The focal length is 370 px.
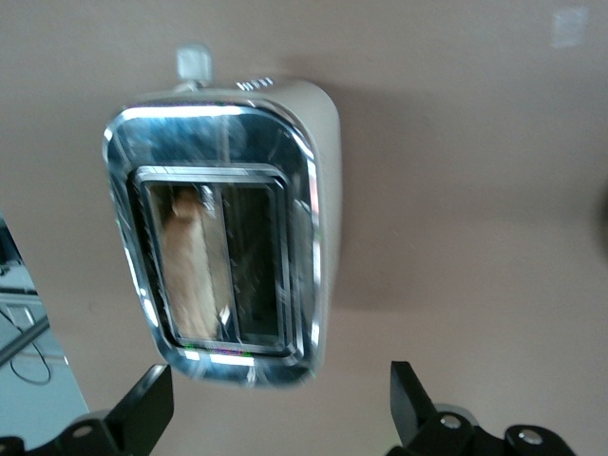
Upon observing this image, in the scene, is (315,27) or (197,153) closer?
(197,153)

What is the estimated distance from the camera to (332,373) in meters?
0.56

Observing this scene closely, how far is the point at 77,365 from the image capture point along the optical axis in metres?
0.64

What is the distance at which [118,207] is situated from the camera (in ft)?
0.87

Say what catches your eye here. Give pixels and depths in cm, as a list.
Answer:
- toaster (223,238): 26.6 cm

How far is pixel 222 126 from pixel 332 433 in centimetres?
57.3

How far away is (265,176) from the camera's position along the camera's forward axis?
23.7 cm

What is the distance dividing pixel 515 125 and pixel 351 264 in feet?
0.78

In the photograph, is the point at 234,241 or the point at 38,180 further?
the point at 38,180

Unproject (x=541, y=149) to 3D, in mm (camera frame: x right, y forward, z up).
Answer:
(242, 375, 85)

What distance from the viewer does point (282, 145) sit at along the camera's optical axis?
227mm

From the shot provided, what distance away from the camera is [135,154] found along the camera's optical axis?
0.797ft

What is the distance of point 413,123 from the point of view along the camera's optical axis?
1.257 feet

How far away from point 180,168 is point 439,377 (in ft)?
1.55

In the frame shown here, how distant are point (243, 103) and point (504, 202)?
0.32 m

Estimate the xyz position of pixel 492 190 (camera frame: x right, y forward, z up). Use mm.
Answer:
(203, 401, 46)

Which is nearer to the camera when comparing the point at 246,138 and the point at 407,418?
the point at 407,418

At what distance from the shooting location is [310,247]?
260 mm
